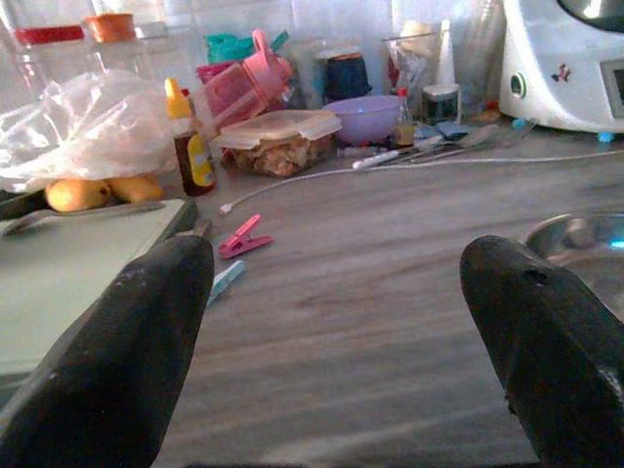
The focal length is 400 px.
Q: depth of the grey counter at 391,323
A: The camera is 25.3 cm from the grey counter at 391,323.
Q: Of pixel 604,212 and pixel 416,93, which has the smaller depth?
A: Pixel 604,212, it seems.
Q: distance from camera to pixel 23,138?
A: Looks like 47.1 cm.
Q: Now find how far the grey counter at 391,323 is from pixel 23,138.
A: About 48.3 cm, straight-line.
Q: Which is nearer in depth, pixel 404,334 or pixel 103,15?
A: Closer: pixel 404,334
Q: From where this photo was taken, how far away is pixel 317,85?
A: Roughly 72.5 cm.
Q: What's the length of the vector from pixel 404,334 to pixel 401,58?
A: Around 57.8 cm, point to point.
